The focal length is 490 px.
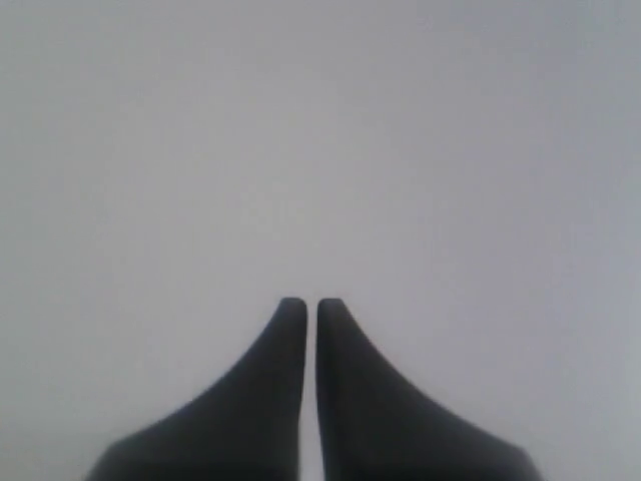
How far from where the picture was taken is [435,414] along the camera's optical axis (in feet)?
0.24

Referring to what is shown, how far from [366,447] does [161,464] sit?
0.073 feet

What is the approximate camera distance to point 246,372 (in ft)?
0.28

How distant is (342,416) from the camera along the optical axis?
6.6cm

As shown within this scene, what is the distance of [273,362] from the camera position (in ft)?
0.28

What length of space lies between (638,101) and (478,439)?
13.95 inches

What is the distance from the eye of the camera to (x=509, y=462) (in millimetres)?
54

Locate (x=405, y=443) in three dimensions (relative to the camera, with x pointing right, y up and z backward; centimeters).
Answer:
(1.0, -2.7, -5.9)

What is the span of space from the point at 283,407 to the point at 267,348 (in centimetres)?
2.1

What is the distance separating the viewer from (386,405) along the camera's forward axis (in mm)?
72

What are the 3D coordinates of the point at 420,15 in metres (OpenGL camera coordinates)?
(0.069, 0.138, -0.337)

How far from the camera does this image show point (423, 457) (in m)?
0.06

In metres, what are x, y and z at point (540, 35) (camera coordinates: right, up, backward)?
(0.150, 0.124, -0.338)

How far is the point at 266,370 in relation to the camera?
8.5cm

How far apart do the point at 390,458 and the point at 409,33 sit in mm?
327

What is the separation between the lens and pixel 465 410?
0.35 m
